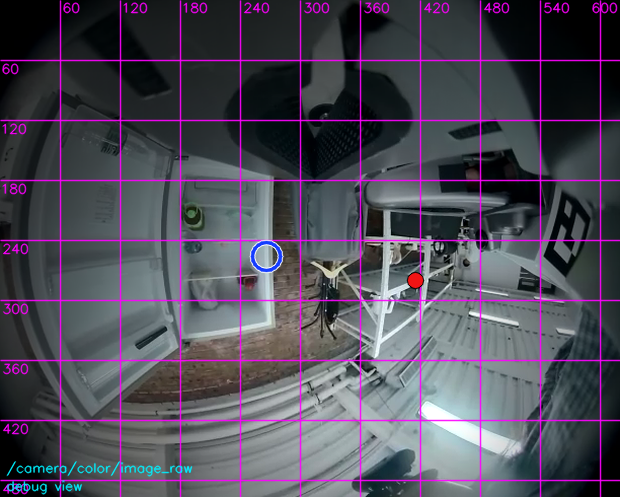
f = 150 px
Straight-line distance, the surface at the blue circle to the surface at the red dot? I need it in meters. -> About 1.49 meters.
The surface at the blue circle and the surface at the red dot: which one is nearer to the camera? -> The surface at the blue circle.
